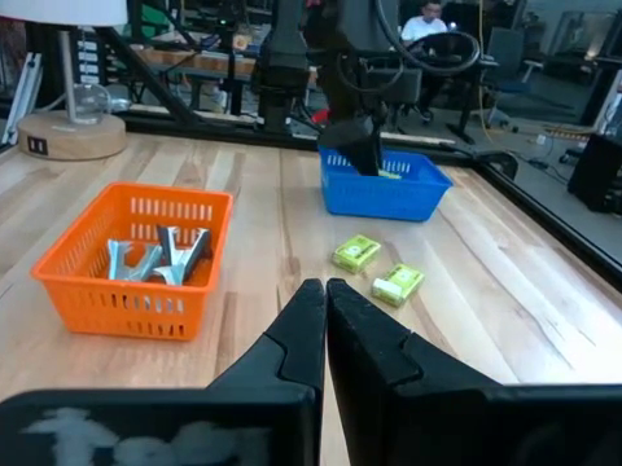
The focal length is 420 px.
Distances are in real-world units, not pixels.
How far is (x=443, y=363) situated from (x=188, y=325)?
0.820ft

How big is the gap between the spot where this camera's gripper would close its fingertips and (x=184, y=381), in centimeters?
19.6

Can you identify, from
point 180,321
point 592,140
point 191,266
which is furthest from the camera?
point 592,140

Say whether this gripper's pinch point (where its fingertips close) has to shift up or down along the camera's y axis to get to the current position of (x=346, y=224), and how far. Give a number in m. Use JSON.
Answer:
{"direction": "up", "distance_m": 0.029}

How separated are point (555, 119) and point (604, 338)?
427.2 cm

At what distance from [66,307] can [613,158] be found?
3649mm

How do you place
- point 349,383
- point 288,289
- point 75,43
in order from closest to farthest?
1. point 349,383
2. point 288,289
3. point 75,43

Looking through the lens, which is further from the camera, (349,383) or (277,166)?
(277,166)

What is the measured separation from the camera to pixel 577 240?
1.710 ft

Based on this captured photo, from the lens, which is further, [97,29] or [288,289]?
[97,29]

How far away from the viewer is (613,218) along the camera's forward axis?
3.133 meters

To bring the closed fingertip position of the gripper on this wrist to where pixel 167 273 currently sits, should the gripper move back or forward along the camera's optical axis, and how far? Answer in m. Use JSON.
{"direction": "forward", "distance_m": 0.216}

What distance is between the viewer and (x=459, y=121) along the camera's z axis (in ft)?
14.519

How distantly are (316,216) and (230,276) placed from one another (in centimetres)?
16.6

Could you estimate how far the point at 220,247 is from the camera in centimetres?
31.8

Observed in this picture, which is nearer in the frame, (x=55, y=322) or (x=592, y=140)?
(x=55, y=322)

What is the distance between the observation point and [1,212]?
406 millimetres

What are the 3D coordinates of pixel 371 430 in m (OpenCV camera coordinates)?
(0.010, 0.033, 0.071)

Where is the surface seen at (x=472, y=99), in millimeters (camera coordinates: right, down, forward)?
(1612, -1346, 4271)

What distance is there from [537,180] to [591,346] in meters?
3.735

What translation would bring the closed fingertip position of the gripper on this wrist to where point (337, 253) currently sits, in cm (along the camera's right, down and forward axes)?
(1.9, 0.1, 30.0)

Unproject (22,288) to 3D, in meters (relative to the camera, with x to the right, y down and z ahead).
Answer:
(-0.226, 0.043, 0.318)

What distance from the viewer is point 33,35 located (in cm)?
58.8

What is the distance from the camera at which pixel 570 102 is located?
385.2 cm

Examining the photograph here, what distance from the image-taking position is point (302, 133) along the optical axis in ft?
2.412

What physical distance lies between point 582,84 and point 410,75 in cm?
416.9

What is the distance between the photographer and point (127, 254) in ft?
1.176
